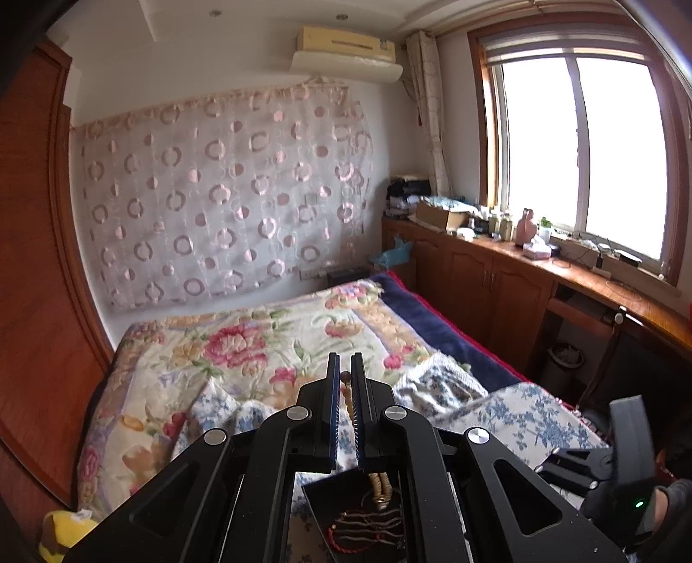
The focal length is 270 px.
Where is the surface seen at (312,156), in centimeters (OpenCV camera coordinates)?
(-24.3, -101.2, 175.2)

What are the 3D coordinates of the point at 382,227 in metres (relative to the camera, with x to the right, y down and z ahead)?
(0.318, -0.574, 2.218)

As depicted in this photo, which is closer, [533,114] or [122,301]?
[533,114]

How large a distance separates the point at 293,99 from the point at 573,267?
2094 mm

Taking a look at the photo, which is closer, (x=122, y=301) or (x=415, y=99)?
(x=122, y=301)

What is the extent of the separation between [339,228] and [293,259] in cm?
43.7

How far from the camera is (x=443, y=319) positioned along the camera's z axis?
1.135 m

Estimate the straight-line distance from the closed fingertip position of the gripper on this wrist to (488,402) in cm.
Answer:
37.6

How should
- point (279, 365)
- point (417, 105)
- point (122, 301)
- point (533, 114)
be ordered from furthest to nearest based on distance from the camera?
point (417, 105) > point (122, 301) > point (533, 114) > point (279, 365)

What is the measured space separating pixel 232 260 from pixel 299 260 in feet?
1.687

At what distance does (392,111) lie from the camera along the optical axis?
1.854 m

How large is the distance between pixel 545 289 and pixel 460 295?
0.617m

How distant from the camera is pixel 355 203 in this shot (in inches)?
79.67

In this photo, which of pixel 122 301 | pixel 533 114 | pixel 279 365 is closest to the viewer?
pixel 279 365

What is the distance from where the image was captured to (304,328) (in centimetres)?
111.8

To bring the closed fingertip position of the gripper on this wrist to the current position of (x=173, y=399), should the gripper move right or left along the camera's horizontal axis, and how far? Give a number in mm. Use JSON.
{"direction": "left", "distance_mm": 577}

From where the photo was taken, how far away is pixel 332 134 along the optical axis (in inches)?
68.43

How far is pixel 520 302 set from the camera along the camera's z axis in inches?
46.48

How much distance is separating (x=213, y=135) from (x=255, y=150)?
0.333 m

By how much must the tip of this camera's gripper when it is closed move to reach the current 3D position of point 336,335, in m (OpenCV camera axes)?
(-0.036, 0.130, 0.935)

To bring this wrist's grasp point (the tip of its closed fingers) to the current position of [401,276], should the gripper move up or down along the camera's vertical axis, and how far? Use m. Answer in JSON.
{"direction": "up", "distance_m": 0.164}

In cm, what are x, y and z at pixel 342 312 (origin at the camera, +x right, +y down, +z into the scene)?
(-1.6, 8.1, 122.6)

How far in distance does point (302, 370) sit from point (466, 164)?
1.841 metres

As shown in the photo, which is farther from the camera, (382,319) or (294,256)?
(294,256)

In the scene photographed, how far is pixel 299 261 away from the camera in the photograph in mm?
2047

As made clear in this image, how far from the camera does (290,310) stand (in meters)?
1.245

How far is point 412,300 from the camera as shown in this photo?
50.14 inches
